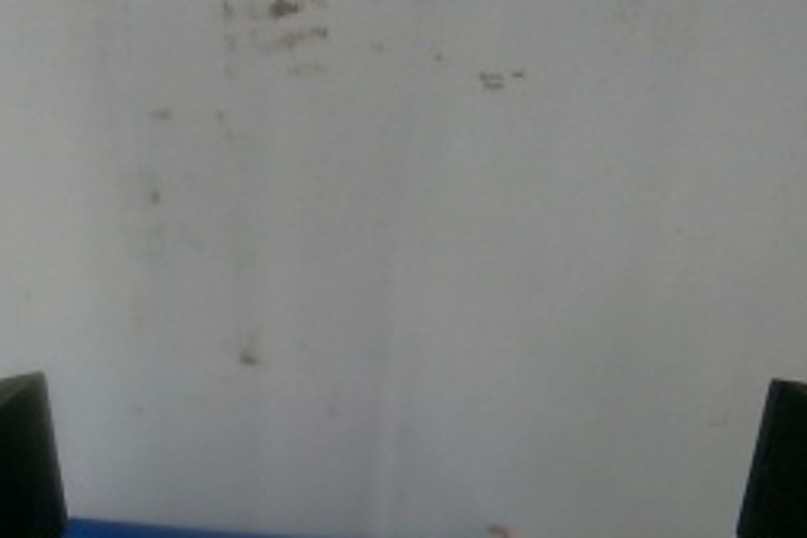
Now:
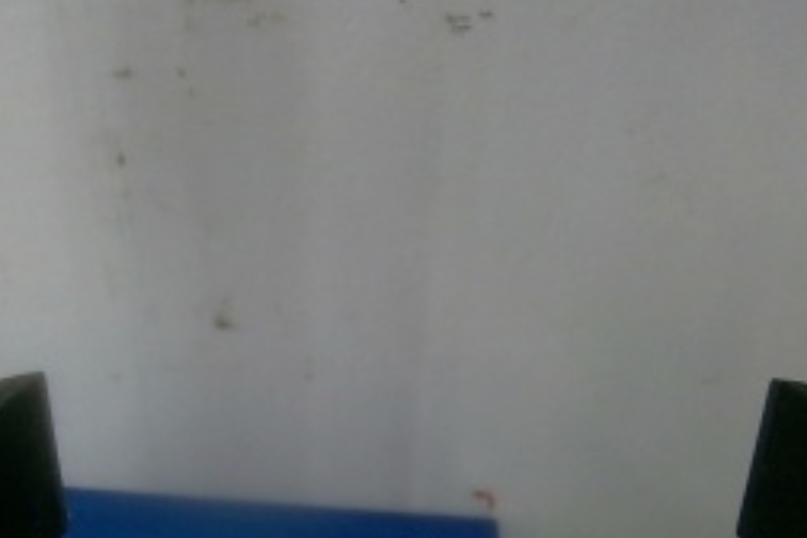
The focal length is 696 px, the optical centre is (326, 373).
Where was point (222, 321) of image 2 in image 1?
[248, 357]
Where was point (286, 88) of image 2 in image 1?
[323, 135]
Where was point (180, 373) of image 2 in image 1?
[204, 407]
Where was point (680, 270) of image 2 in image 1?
[692, 318]
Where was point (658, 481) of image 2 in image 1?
[666, 518]
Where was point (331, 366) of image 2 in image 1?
[355, 403]
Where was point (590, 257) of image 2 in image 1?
[609, 304]
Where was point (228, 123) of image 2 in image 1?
[265, 166]
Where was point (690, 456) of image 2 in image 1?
[697, 494]
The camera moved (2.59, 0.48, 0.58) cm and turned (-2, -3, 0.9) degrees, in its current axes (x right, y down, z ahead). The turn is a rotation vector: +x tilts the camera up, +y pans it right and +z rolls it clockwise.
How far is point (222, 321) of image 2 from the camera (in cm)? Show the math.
Same point in image 1: (248, 357)
Lens distortion: small
Without the rotation = (248, 357) rotated by (2, 3, -0.9) degrees = (284, 334)
Parallax in x = 284 − 222 = 62 px
Pixels from centre = 284 − 326 = -42 px
Depth = (focal length × move right − pixels from centre × move ahead) / parallax = (696 × 2.59 − (-42) × 0.58) / 62 = (1802.64 − (-24.36)) / 62 = 1827 / 62 = 29.5 cm
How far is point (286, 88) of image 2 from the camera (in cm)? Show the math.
Same point in image 1: (323, 135)
Lens distortion: small
Without the rotation = (323, 135) rotated by (2, 3, -0.9) degrees = (356, 107)
Parallax in x = 356 − 286 = 70 px
Pixels from centre = 356 − 326 = 30 px
Depth = (focal length × move right − pixels from centre × move ahead) / parallax = (696 × 2.59 − 30 × 0.58) / 70 = (1802.64 − 17.4) / 70 = 1785.24 / 70 = 25.5 cm
